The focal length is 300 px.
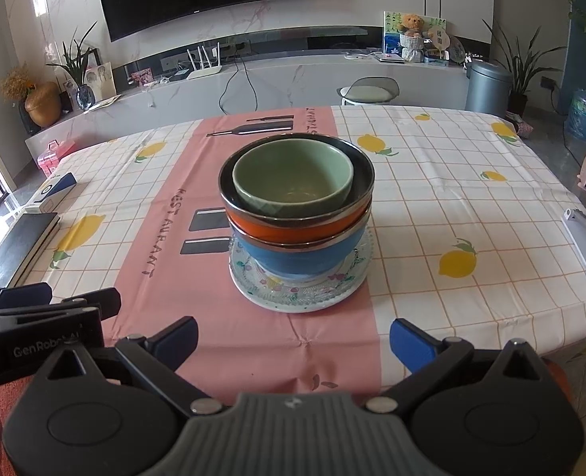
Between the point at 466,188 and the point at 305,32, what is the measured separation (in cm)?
153.0

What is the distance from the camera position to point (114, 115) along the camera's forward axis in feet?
4.91

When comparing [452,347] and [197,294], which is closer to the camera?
[452,347]

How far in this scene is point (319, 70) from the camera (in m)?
1.36

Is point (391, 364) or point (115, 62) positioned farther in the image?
point (115, 62)

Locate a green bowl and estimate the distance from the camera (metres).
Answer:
(292,180), 0.268 metres

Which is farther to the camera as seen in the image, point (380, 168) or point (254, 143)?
point (380, 168)

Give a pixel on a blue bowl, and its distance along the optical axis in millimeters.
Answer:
[300, 257], 219 millimeters

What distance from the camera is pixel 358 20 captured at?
1326mm

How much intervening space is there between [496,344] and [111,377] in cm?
28.1

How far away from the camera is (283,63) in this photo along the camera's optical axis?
138.8 centimetres

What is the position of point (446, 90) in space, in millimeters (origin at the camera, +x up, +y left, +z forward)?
(824, -841, 1349)

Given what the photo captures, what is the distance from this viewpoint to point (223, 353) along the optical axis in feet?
0.79

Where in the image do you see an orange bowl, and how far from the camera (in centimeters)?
(283, 233), 20.5 centimeters

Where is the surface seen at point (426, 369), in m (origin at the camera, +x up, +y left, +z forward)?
(-0.035, -0.036, 0.068)

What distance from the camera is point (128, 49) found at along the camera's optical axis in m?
1.41

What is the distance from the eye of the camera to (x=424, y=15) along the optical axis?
123.9 cm

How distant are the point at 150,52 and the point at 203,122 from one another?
55.91 inches

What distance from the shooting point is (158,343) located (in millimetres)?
92

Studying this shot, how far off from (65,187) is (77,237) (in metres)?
0.20

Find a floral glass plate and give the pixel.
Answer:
[300, 295]
